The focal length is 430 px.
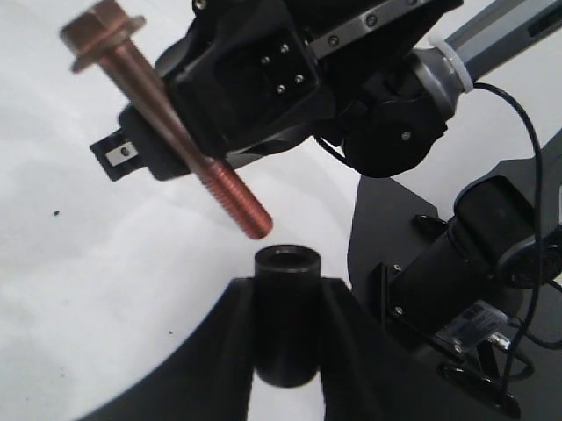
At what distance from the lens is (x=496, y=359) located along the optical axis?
464mm

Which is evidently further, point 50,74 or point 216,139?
point 50,74

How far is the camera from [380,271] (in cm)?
47.0

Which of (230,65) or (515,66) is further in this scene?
(515,66)

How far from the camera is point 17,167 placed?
32.0cm

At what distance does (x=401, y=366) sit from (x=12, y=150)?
346 mm

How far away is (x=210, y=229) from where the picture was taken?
381 mm

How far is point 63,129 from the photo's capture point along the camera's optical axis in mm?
379

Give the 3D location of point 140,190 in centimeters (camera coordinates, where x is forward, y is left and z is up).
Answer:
(37.1, 12.1, 0.1)

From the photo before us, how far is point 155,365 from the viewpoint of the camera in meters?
0.26

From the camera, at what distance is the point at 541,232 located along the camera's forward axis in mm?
337

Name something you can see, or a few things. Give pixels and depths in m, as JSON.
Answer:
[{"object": "copper bolt", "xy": [168, 117], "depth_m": 0.129}, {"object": "black cylindrical sleeve", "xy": [285, 337], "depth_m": 0.106}]

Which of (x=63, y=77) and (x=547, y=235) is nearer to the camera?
(x=547, y=235)

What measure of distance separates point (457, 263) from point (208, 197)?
0.781 feet

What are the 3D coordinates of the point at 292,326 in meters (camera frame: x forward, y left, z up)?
(0.105, -0.003, -0.033)

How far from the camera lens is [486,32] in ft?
0.85

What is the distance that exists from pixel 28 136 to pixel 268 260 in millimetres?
319

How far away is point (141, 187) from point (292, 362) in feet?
0.98
